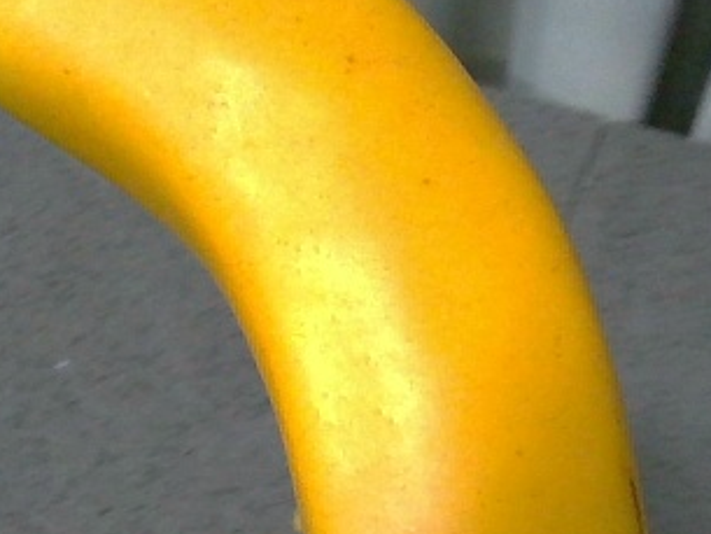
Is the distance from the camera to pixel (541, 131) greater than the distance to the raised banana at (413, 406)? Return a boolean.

true

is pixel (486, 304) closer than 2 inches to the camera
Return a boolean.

false

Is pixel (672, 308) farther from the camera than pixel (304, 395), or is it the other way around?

pixel (672, 308)

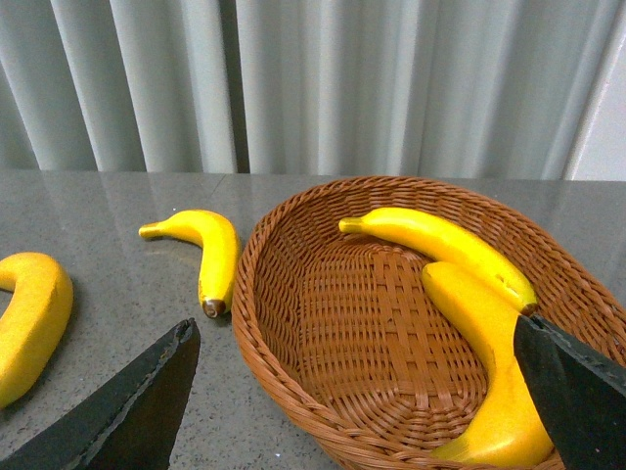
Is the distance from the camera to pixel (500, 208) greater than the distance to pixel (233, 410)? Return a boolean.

true

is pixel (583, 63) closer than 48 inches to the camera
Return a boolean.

true

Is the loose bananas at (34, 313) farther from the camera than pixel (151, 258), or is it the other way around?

pixel (151, 258)

